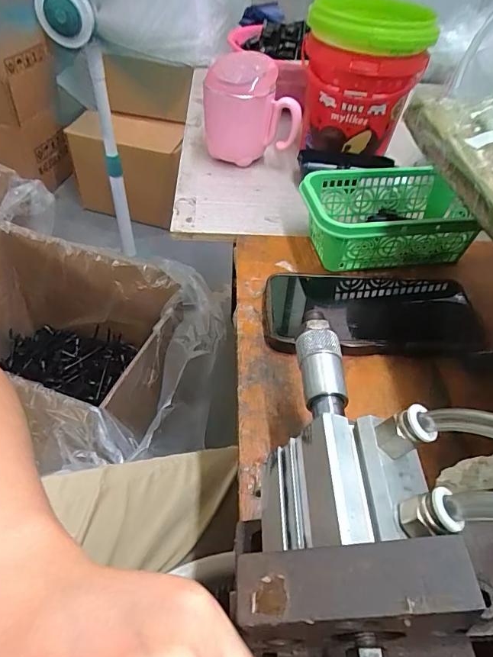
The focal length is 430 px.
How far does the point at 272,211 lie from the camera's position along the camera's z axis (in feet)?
1.474

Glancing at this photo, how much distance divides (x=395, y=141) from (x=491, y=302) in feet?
0.810

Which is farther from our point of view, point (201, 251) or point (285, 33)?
point (201, 251)

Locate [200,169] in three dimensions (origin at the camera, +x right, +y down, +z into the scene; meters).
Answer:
(-0.053, -0.183, 0.496)

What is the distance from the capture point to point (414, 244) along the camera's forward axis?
370 millimetres

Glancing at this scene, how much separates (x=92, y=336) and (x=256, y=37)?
676 millimetres

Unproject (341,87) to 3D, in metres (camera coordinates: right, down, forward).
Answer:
(0.100, -0.253, 0.449)

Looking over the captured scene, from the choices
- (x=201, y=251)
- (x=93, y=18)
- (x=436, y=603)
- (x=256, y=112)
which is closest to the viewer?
(x=436, y=603)

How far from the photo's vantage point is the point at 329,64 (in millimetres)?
447

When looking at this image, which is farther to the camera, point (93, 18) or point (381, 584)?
point (93, 18)

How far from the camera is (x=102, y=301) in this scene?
34.96 inches

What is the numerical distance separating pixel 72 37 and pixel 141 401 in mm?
696

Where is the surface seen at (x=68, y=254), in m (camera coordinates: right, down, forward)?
(-0.342, -0.142, 0.827)

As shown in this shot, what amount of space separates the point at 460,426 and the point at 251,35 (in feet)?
2.201

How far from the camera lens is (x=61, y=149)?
163.2 cm

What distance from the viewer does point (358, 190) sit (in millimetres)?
408

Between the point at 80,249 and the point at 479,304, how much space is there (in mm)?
688

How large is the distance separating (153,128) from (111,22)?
0.460m

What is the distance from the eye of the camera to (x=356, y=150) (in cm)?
49.3

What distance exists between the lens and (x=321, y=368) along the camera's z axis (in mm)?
222

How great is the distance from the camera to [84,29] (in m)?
0.804

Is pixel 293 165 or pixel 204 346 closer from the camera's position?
pixel 293 165

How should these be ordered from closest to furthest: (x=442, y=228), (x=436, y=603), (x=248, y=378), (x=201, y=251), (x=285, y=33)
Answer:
1. (x=436, y=603)
2. (x=248, y=378)
3. (x=442, y=228)
4. (x=285, y=33)
5. (x=201, y=251)
